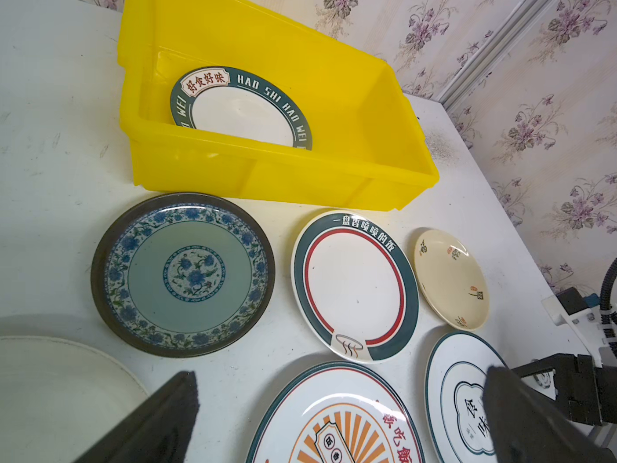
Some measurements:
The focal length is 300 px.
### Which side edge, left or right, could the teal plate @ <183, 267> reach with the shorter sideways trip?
left

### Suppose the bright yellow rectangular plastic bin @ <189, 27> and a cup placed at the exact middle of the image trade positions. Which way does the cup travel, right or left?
left

